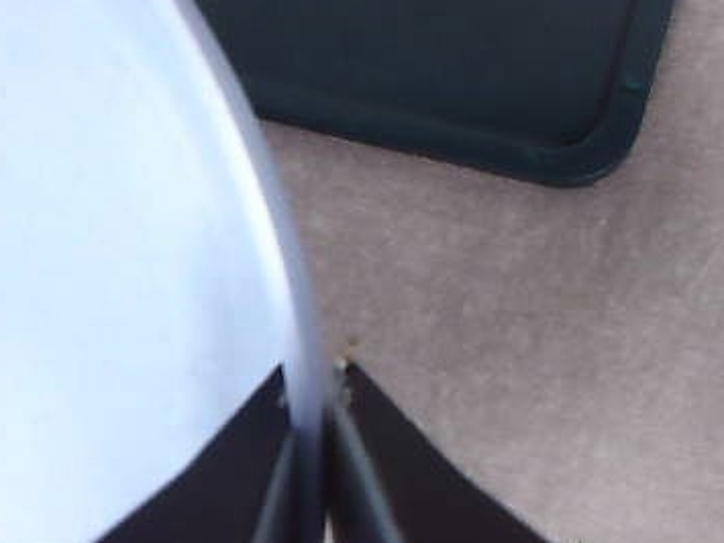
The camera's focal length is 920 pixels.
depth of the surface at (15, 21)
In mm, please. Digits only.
149
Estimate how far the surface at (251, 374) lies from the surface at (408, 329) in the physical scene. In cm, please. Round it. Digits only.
17
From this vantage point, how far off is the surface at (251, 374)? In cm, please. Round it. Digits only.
15
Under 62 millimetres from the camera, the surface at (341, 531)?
No
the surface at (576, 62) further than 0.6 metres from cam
No
